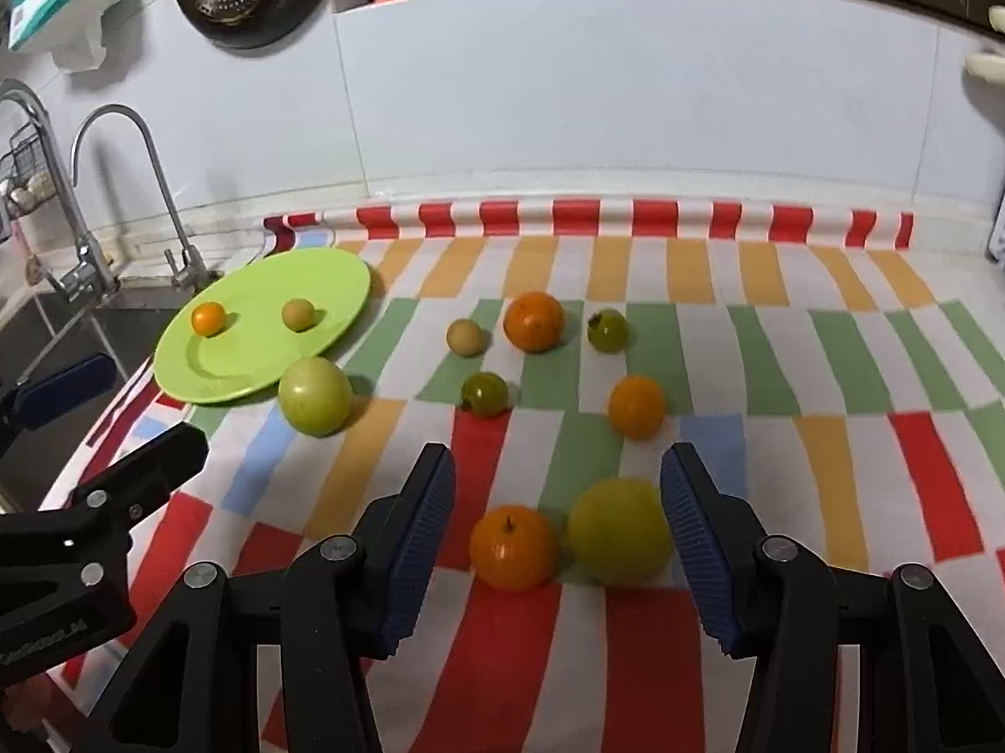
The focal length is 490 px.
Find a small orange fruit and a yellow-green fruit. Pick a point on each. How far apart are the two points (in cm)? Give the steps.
Small orange fruit: at (535, 317), depth ≈ 32.1 cm
Yellow-green fruit: at (619, 534), depth ≈ 18.3 cm
Gap in the image plane ≈ 9.6 cm
Depth gap = 32.1 - 18.3 = 13.8 cm
Total distance = sqrt(gap in the image plane^2 + depth gap^2) = sqrt(9.6^2 + 13.8^2) = 16.8 cm
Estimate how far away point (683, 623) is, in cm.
18.3
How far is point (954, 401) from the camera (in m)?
0.261
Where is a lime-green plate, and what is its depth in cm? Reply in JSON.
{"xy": [247, 357], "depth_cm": 34.6}
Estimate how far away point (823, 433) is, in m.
0.261
